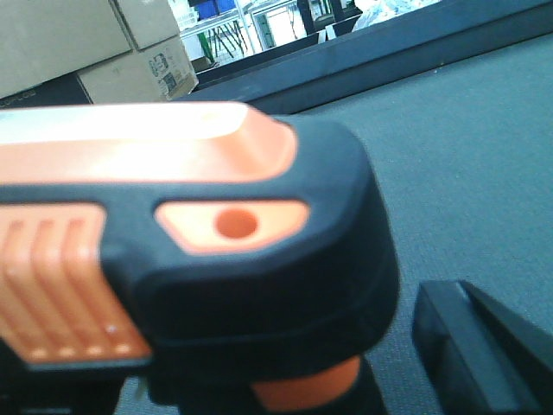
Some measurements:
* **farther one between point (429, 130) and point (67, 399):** Point (429, 130).
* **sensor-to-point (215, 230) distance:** 2.5 in.
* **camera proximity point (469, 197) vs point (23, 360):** Point (23, 360).
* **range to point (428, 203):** 13.4 in.
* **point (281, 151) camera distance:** 2.9 in.
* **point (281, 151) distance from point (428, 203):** 11.6 in.
